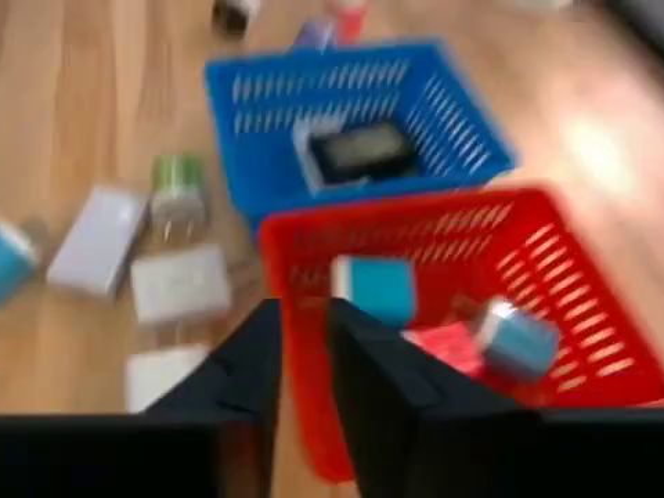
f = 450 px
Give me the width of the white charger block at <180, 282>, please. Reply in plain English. My estimate is 47mm.
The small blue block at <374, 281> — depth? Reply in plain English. Around 219mm.
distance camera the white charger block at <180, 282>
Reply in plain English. Close to 230mm.
